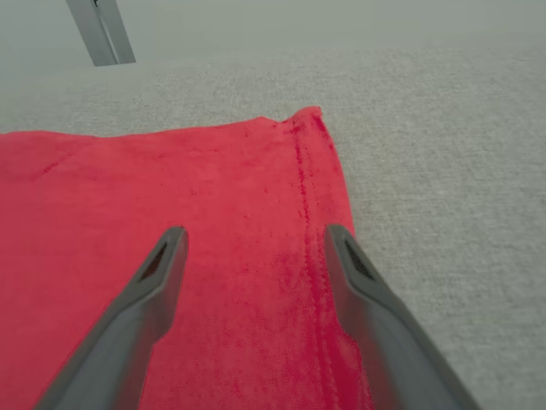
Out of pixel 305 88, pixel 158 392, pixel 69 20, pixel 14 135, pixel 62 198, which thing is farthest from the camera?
pixel 69 20

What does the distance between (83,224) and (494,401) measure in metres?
0.152

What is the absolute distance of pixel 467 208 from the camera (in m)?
0.142

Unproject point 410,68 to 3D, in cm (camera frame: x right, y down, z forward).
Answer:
(9.1, -9.0, 23.4)

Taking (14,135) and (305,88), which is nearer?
(14,135)

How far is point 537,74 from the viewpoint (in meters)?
0.224

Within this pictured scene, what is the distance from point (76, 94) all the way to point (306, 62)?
166mm

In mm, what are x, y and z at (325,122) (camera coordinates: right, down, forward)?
(28, -44, 188)

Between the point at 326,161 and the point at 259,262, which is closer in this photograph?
the point at 259,262

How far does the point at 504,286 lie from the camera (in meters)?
0.118

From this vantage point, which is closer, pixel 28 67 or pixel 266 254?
pixel 266 254

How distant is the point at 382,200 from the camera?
0.480ft

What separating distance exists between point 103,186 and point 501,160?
182mm

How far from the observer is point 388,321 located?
0.243 ft

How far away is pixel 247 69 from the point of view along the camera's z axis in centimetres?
24.3

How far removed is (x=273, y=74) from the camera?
235mm

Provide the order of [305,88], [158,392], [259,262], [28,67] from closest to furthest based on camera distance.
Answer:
[158,392], [259,262], [305,88], [28,67]

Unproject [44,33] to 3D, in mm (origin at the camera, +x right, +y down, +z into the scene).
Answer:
(-387, -291, 542)

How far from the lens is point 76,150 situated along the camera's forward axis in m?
0.166

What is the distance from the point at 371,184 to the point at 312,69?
12.0 cm

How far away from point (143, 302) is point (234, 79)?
0.630 ft

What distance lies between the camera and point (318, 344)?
0.103 m

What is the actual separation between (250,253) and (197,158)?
64mm
